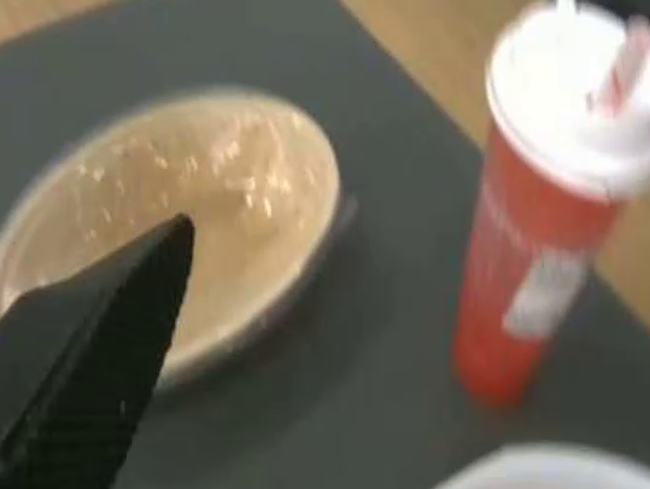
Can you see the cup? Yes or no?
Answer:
Yes.
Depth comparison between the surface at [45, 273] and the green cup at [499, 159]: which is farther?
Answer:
Green cup not found.
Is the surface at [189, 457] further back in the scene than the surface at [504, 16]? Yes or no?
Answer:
No.
